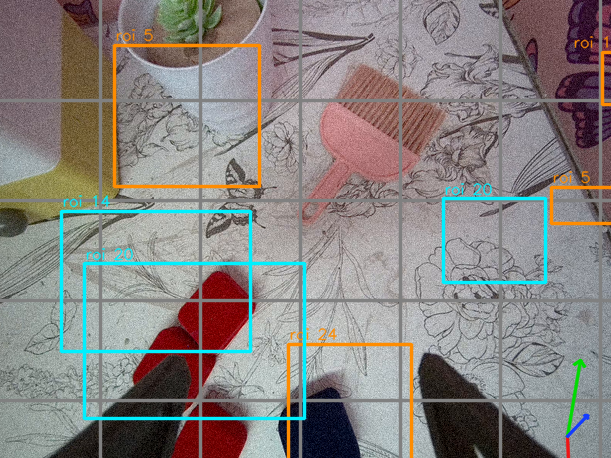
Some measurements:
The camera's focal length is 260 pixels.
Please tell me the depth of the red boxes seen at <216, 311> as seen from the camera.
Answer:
24.5 cm
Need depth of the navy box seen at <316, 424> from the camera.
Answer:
21.8 cm
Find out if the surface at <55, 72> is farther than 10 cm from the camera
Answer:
yes
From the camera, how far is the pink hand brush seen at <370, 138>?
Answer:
29.0 cm
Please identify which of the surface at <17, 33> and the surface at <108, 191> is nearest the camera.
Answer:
the surface at <17, 33>
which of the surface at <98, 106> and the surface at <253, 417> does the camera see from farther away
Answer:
the surface at <98, 106>
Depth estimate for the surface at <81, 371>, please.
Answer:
26.2 cm
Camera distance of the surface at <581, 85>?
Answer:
30.2 cm
